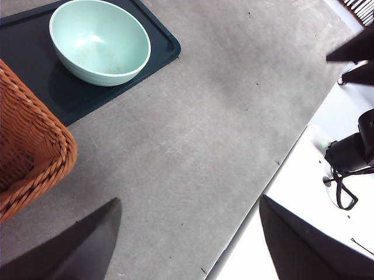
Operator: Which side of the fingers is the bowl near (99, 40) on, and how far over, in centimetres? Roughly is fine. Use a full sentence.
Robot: Taken left-right from the claw, the bowl near (99, 40) is located 14 cm to the left.
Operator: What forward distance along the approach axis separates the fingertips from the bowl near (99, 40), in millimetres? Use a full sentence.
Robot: The remaining forward travel before the fingers are even with the bowl near (99, 40) is 312 mm.
